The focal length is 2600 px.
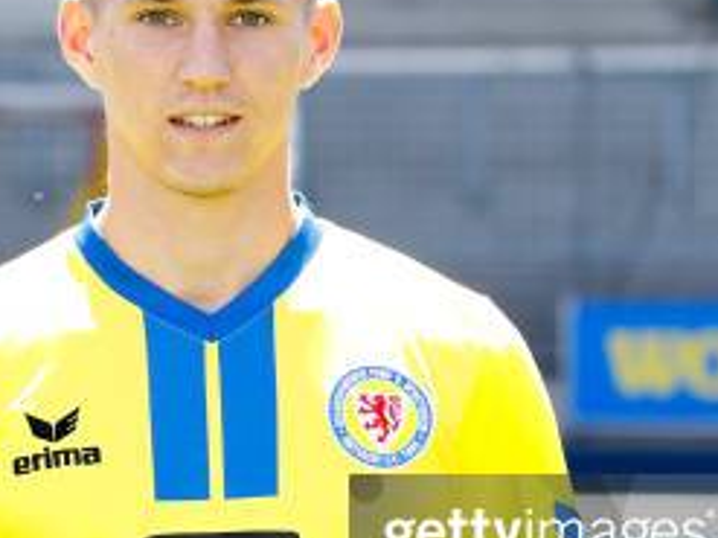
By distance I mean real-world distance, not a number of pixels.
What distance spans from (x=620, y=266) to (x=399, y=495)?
17.6 m

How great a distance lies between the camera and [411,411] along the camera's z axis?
2431 millimetres

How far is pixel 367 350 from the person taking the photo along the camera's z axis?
95.9 inches

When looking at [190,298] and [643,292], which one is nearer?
[190,298]

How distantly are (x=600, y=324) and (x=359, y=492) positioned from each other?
16.6 m

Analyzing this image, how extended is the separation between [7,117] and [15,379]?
17.8 m

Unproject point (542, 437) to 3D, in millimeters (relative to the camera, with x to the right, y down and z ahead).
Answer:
(175, 162, 2511)

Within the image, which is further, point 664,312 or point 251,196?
point 664,312

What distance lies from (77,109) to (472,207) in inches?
123

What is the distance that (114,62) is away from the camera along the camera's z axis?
239 centimetres

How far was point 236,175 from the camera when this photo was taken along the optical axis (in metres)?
2.38

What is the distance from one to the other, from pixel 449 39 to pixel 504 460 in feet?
61.9

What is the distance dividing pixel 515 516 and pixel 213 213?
41 centimetres

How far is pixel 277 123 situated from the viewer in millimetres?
2405

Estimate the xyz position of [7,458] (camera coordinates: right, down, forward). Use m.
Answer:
(-0.32, 0.17, 2.37)

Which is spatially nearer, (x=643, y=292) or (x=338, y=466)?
(x=338, y=466)

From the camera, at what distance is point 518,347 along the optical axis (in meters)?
2.52

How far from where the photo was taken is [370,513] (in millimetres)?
2392

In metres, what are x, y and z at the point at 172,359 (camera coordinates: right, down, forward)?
(-0.17, 0.08, 2.40)

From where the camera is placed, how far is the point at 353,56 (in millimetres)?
20033

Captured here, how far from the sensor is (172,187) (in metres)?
2.40
